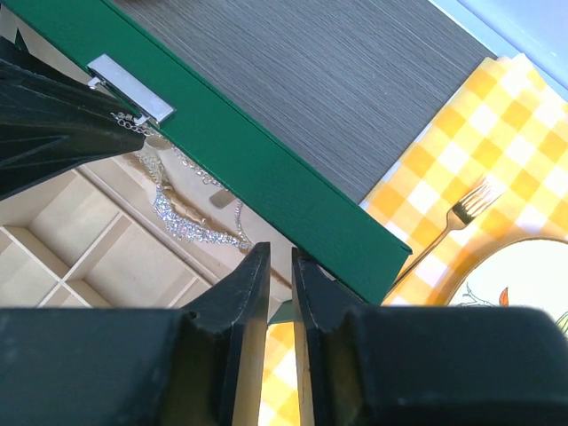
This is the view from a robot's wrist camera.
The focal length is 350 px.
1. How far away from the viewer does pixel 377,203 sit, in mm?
339 mm
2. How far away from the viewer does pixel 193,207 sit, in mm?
232 mm
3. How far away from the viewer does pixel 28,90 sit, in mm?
122 mm
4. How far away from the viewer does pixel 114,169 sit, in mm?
277 mm
